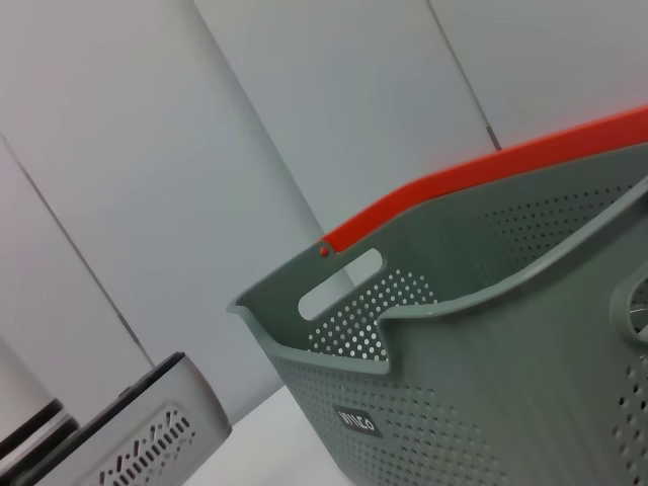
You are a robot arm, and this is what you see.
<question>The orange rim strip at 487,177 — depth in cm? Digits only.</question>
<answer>57.5</answer>
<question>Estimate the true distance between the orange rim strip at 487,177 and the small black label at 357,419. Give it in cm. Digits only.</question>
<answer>27.0</answer>
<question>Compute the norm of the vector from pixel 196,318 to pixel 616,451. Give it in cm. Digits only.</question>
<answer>63.8</answer>
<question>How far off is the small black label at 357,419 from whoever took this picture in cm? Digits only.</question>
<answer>42.4</answer>
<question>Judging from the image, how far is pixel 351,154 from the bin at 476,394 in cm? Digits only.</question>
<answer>48.0</answer>
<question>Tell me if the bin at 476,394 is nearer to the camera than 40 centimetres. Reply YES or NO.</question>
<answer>YES</answer>
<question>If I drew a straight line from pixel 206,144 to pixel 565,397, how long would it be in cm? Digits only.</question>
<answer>66.0</answer>
